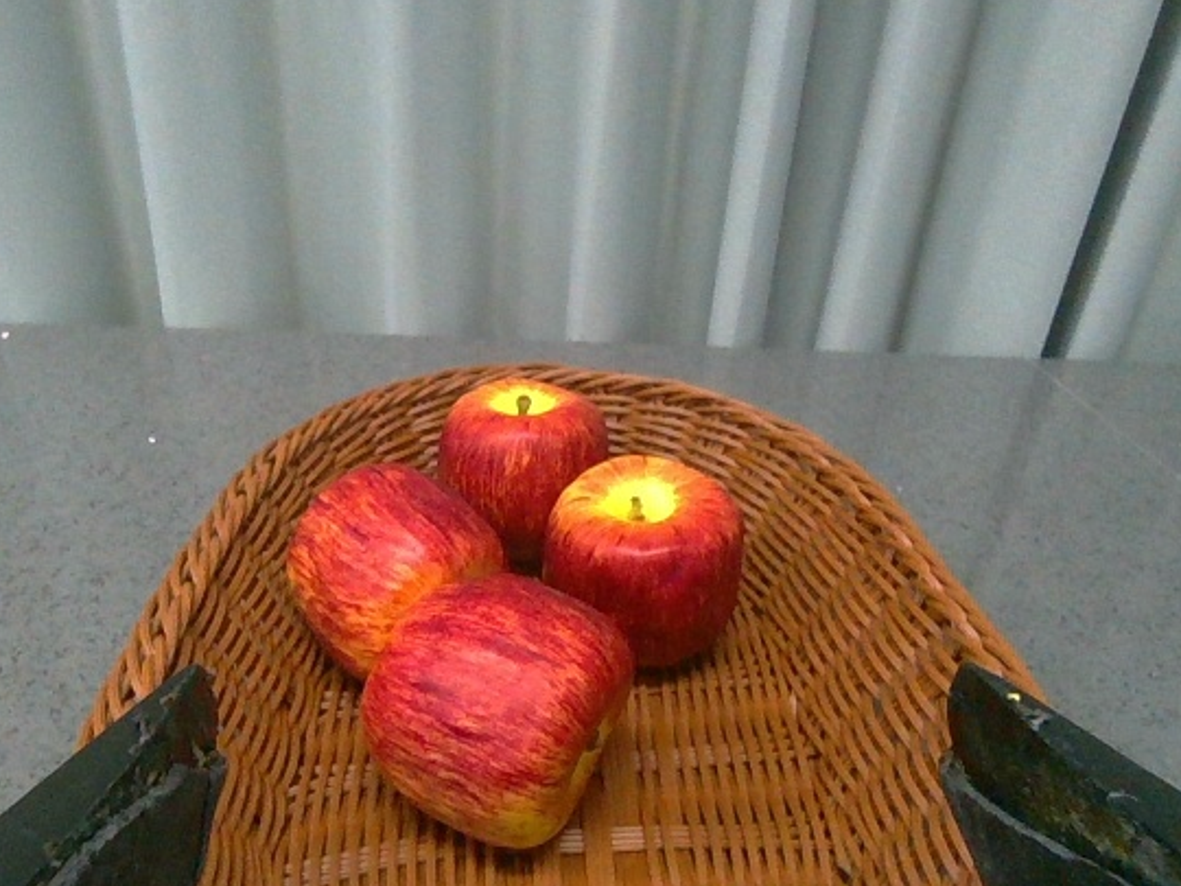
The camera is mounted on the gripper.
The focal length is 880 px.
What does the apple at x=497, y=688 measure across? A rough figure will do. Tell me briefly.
Approximately 62 mm.
